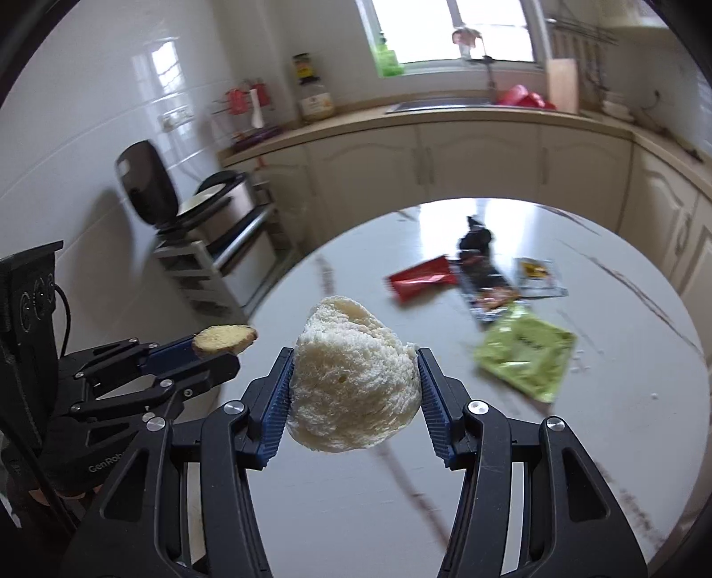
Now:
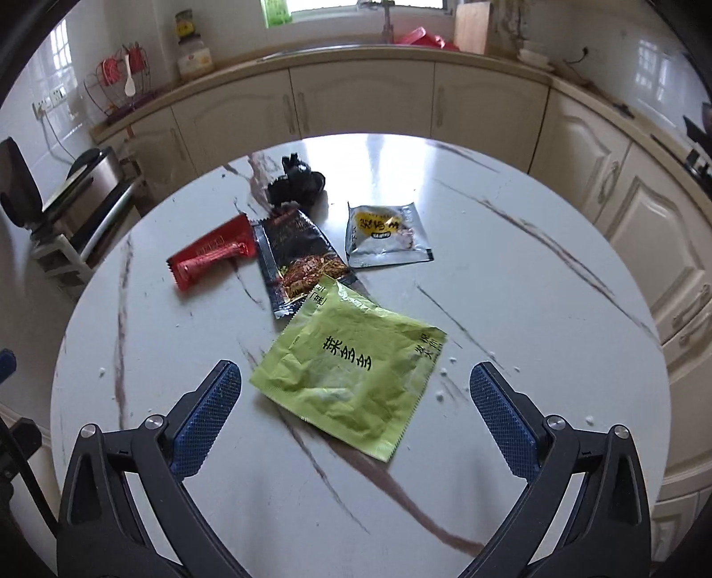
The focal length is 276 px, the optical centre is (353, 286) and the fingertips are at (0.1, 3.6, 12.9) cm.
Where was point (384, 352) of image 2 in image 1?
[548, 343]
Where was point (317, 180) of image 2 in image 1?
[489, 236]
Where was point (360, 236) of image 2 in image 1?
[525, 277]
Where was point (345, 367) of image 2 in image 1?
[528, 350]
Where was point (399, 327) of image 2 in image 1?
[554, 330]
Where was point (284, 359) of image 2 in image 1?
[492, 345]
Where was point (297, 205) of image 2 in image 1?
[478, 252]
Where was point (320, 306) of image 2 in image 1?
[511, 316]
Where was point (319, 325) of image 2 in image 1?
[512, 327]
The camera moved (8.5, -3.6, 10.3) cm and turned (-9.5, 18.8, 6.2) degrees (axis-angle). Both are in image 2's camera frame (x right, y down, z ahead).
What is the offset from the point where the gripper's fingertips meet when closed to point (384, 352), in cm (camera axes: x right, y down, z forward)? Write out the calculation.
Match in image 1: (548, 343)
Lens distortion: too large to triangulate
Depth ≈ 14.3 cm
Right of the camera = (x − centre x) × depth / focal length = (384 − 353) × 14.3 / 276 = 1.6 cm
Down from the camera = (y − centre y) × depth / focal length = (352 − 286) × 14.3 / 276 = 3.4 cm
From the fingertips = (right, down, depth) − fingertips = (1.6, 3.4, 14.3) − (0.1, 3.6, 12.9) = (1.5, -0.2, 1.4) cm
Between the fingers? maybe
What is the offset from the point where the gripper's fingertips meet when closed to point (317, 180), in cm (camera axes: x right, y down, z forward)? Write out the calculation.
Match in image 1: (489, 236)
Lens distortion: too large to triangulate
Depth ≈ 22.2 cm
Right of the camera ≈ -3.0 cm
Down from the camera ≈ -9.1 cm
From the fingertips = (right, down, depth) − fingertips = (-3.0, -9.1, 22.2) − (0.1, 3.6, 12.9) = (-3.1, -12.7, 9.3) cm
Between the fingers? no
